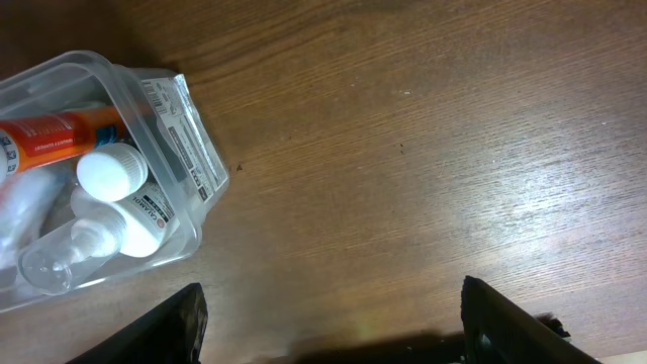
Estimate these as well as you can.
forward gap from the gripper tips along the gripper's pointing direction to the container at <77, 80>: 13 cm
claw alignment to the container at <77, 80>: left: 15 cm, up: 4 cm
